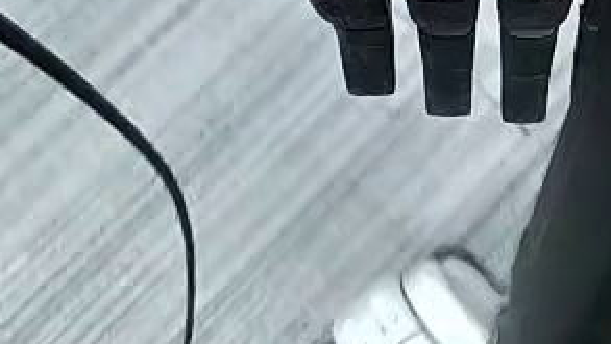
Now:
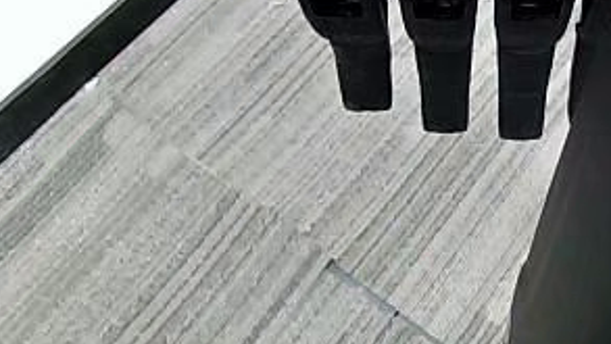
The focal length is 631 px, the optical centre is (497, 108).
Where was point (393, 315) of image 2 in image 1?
out of view
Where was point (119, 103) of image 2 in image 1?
out of view
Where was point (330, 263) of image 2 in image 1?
out of view
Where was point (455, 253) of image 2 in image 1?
out of view
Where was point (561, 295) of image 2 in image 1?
on the gripper
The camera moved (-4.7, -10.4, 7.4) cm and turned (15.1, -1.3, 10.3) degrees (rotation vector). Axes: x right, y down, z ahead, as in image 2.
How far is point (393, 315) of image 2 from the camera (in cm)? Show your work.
Same point in image 1: out of view, so can't triangulate
Estimated depth ≈ 54.7 cm
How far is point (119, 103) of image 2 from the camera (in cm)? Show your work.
Same point in image 1: out of view, so can't triangulate
Estimated depth ≈ 61.6 cm
